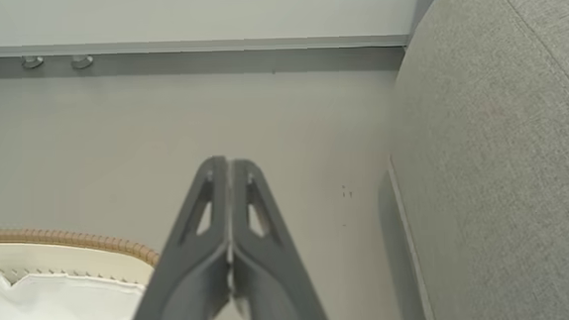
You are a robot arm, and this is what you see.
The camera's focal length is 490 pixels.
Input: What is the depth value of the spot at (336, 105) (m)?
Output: Approximately 0.764 metres.
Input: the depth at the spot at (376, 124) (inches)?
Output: Approximately 29.0 inches.
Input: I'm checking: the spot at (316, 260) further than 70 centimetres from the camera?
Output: Nope.
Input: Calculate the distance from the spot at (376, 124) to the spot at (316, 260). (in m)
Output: Approximately 0.250 metres.
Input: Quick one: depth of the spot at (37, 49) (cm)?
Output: Approximately 74.5 centimetres.
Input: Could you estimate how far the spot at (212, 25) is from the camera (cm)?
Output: Approximately 73.0 centimetres.
